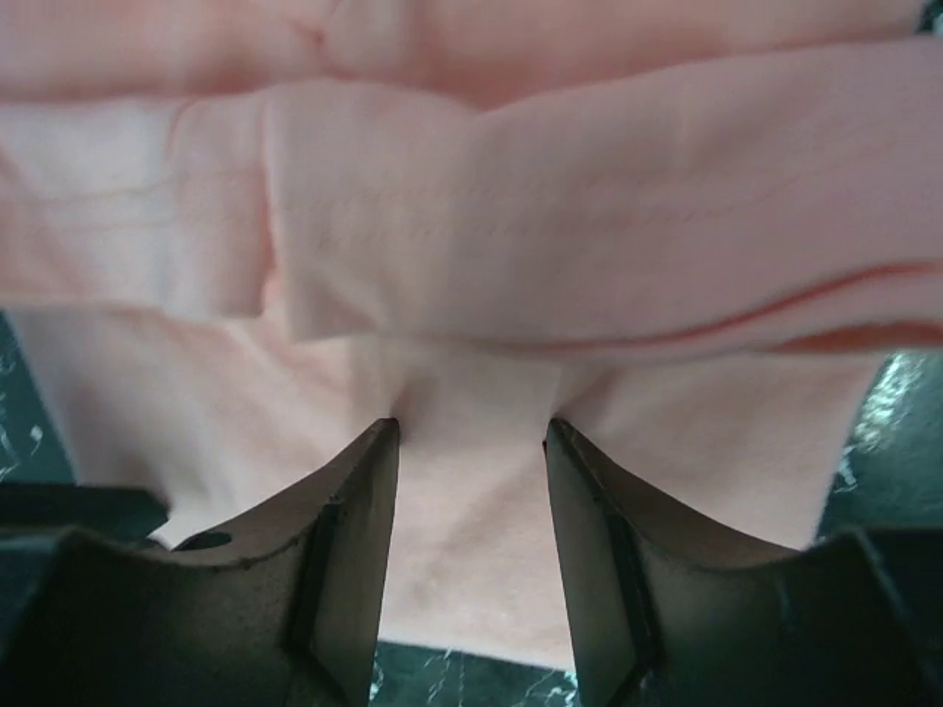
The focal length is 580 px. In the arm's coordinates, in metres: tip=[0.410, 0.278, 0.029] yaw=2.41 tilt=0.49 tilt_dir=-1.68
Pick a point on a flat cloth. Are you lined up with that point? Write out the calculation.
Flat cloth: pixel (472, 503)
Going straight down, the gripper lands at: (472, 431)
Gap right in the image ≈ 0.000 m
Gap up in the image ≈ -0.023 m
Image right, in the arm's axes = (cos(yaw), sin(yaw)) = (cos(2.41), sin(2.41)) = (-0.744, 0.668)
Image up, in the arm's axes = (-sin(yaw), cos(yaw)) = (-0.668, -0.744)
Move = gap right × image right + gap up × image up = 0.000 × (-0.744, 0.668) + (-0.023) × (-0.668, -0.744) = (0.015, 0.017) m
Goal = tip + move = (0.410, 0.278) + (0.015, 0.017) = (0.425, 0.295) m
Distance to move = √(0.015² + 0.017²) = 0.023 m
Lined up (within 0.02 m)? 0.023 ≥ 0.02, so no
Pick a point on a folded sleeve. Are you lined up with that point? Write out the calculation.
Folded sleeve: pixel (590, 206)
Going straight down, the gripper lands at: (472, 431)
Gap right in the image ≈ 0.027 m
Gap up in the image ≈ 0.062 m
Image right, in the arm's axes = (cos(yaw), sin(yaw)) = (cos(2.41), sin(2.41)) = (-0.744, 0.668)
Image up, in the arm's axes = (-sin(yaw), cos(yaw)) = (-0.668, -0.744)
Move = gap right × image right + gap up × image up = 0.027 × (-0.744, 0.668) + 0.062 × (-0.668, -0.744) = (-0.062, -0.028) m
Goal = tip + move = (0.410, 0.278) + (-0.062, -0.028) = (0.348, 0.250) m
Distance to move = √((-0.062)² + (-0.028)²) = 0.068 m
Lined up (within 0.02 m)? 0.068 ≥ 0.02, so no
